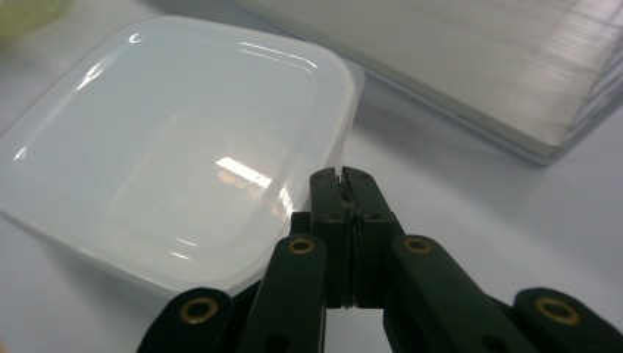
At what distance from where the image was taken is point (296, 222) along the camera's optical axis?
9.0 centimetres

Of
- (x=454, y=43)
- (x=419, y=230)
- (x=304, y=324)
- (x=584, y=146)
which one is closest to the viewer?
(x=304, y=324)

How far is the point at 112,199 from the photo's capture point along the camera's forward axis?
16.9 cm

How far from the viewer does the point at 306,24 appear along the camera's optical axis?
230 mm

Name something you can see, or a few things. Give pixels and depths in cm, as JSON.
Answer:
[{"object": "container", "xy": [177, 147], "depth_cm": 18.6}]

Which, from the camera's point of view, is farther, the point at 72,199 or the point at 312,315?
the point at 72,199

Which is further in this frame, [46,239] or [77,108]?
[77,108]

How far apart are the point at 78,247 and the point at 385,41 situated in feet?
0.70

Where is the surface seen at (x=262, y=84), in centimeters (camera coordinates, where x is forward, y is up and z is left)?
(20.9, 6.0, 3.2)

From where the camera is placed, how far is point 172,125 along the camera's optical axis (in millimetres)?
193

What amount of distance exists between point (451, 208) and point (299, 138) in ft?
0.31

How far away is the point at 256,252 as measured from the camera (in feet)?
0.53

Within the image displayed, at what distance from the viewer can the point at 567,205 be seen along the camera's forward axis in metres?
0.17

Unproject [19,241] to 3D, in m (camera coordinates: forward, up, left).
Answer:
(0.174, -0.036, 0.160)

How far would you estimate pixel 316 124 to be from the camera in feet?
0.64

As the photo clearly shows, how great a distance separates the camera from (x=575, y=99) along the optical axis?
0.18m

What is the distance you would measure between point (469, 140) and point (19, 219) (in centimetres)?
24.5

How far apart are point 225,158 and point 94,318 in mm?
102
